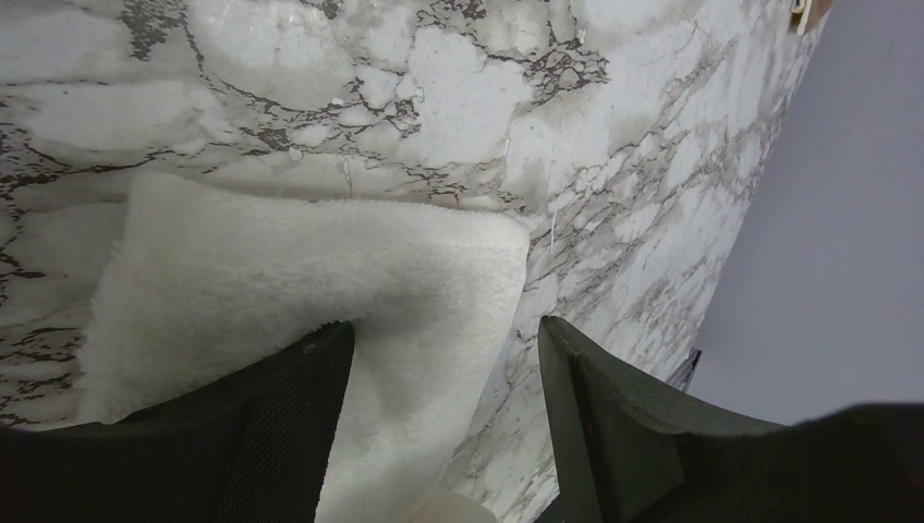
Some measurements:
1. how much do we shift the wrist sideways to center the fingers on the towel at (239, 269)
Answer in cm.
left by 4.3
